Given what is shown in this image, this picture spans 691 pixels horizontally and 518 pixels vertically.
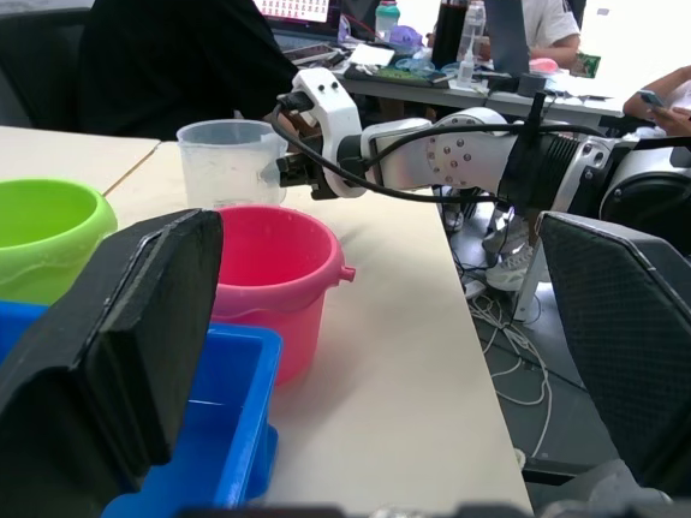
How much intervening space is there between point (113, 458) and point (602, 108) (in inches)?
47.68

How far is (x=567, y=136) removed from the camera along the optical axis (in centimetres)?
31.4

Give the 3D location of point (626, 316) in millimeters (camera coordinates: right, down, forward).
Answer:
(42, 9, 69)

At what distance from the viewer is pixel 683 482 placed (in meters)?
0.063

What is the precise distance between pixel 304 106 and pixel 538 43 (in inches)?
55.23

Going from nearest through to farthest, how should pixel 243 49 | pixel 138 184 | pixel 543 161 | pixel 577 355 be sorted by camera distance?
pixel 577 355 → pixel 543 161 → pixel 138 184 → pixel 243 49

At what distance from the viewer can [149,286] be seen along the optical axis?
0.063 m

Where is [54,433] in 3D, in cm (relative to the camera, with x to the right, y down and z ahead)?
(-3.5, 2.1, 5.7)

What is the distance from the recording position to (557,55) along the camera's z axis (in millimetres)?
1403

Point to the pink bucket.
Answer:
[272, 277]

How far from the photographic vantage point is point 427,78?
112.5cm

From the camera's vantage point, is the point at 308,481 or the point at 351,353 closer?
the point at 308,481

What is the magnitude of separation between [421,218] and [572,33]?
4.194 ft

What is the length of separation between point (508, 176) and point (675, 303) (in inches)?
11.30

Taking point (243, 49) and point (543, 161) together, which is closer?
point (543, 161)

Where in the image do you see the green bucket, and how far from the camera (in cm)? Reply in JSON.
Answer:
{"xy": [24, 233], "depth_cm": 33.8}

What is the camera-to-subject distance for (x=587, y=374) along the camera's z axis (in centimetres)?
8.1

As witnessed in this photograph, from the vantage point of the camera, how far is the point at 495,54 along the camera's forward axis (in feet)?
4.079

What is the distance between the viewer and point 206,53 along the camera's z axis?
908 millimetres
